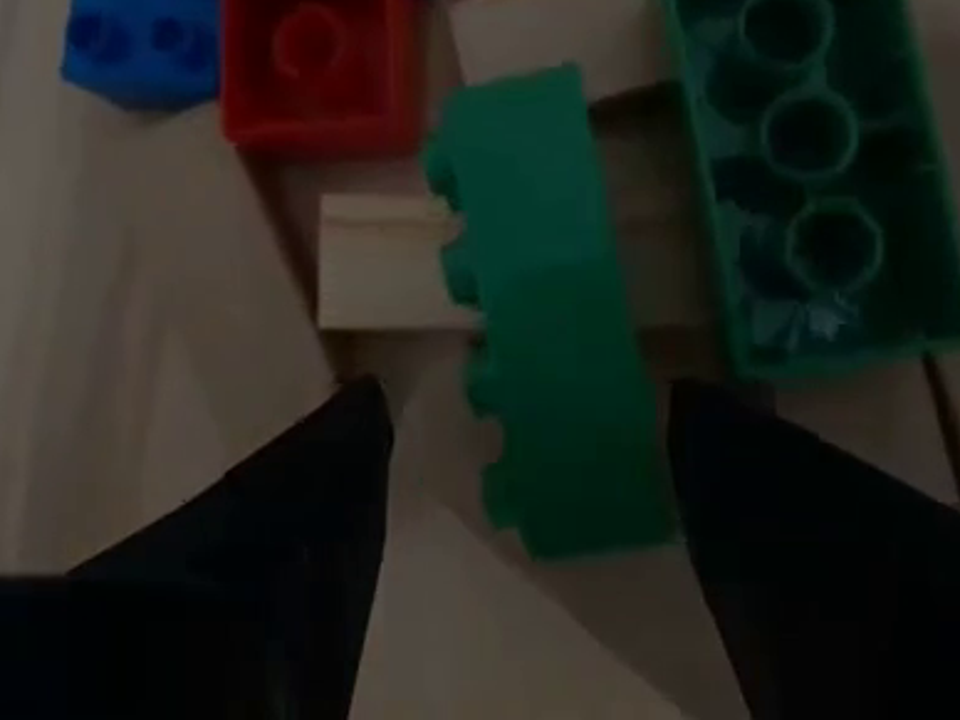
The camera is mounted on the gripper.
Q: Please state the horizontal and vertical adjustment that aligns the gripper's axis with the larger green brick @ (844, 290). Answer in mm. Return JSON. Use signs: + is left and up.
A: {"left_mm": -40, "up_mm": 18}
